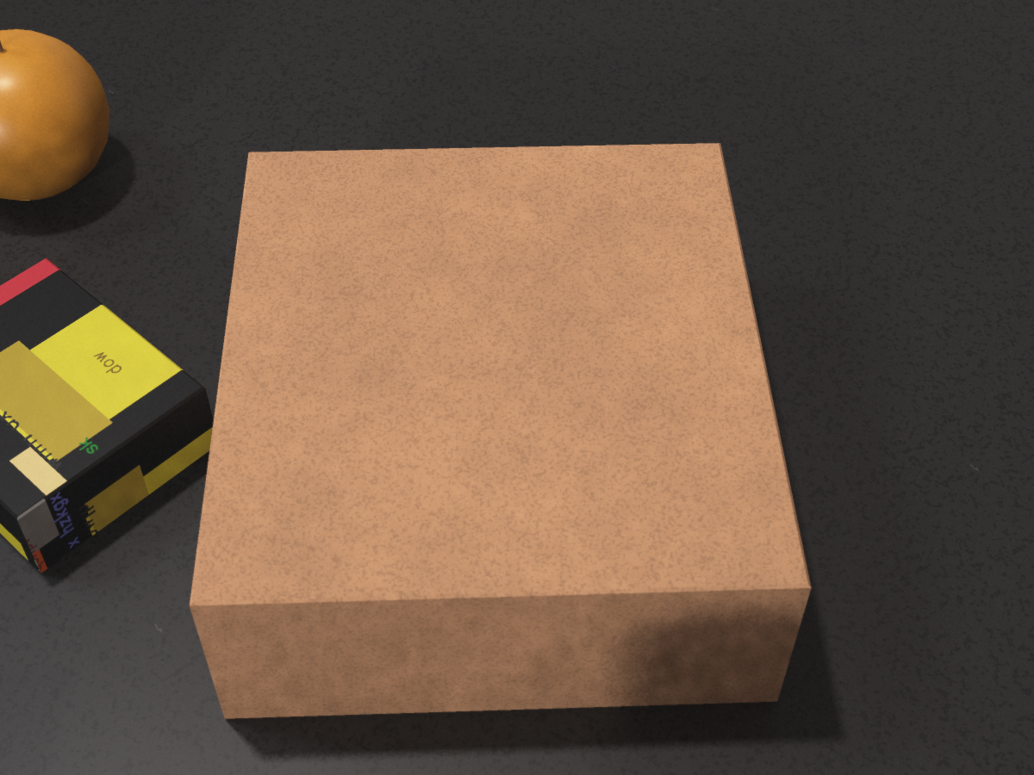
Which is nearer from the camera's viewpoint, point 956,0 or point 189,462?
point 189,462

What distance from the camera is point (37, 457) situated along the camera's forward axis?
41.8cm

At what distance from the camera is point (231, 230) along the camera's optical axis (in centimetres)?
52.4

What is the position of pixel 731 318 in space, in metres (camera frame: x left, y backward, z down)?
(-0.062, -0.414, -0.020)

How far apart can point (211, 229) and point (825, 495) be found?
0.241 metres

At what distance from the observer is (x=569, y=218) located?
0.441m

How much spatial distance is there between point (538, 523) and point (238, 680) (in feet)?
0.300

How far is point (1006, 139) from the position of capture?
561 mm

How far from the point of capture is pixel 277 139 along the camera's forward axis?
1.830 ft

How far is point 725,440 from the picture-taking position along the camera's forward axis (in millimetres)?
384

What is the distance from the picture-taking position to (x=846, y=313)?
0.499m

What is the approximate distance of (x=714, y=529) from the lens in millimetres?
365

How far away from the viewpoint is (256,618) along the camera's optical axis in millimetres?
356

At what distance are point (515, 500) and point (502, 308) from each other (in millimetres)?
69

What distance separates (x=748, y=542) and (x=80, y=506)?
0.198 metres

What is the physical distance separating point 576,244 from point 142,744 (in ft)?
0.627

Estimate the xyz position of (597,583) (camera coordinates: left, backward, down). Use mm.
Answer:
(-20, -354, 49)

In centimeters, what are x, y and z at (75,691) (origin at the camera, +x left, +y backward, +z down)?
(12.4, -40.0, 8.6)

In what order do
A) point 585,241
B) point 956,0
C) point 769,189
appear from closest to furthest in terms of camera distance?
point 585,241
point 769,189
point 956,0

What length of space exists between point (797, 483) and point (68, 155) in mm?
279

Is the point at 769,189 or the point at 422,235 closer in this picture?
the point at 422,235

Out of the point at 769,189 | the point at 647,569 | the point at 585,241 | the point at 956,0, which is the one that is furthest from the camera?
the point at 956,0
